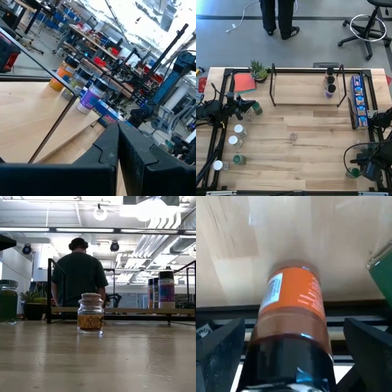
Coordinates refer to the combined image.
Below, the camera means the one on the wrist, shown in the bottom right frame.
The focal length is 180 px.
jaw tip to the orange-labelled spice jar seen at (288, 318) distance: 1.4cm
